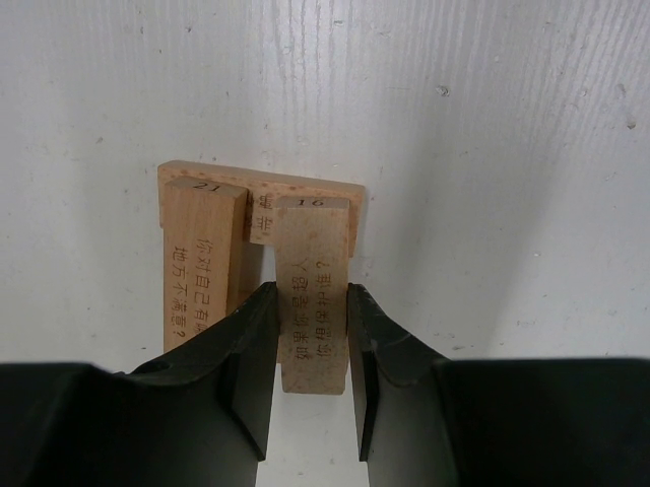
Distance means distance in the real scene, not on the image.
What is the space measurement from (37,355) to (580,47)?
0.269 metres

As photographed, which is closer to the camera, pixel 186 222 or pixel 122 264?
pixel 186 222

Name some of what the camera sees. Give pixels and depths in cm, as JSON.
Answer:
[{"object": "tower", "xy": [262, 183], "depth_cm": 14.0}]

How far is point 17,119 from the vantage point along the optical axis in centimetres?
15.5

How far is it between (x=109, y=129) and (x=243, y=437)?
13.0cm

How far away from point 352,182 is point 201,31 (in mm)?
74

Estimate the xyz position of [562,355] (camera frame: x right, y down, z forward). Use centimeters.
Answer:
(9.8, 4.5, 16.5)

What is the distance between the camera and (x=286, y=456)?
0.677ft

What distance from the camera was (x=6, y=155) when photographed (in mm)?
162

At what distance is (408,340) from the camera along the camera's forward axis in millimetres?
90

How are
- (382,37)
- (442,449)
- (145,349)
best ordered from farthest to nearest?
1. (145,349)
2. (382,37)
3. (442,449)

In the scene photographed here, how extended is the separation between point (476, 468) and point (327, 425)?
18.2cm

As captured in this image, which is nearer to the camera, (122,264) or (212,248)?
(212,248)

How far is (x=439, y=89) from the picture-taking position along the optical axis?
0.134 m

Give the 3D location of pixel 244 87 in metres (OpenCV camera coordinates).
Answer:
(-0.030, -0.058, 0.141)

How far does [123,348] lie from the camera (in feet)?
0.631

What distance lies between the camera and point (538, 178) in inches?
5.53

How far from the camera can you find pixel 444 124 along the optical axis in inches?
5.42
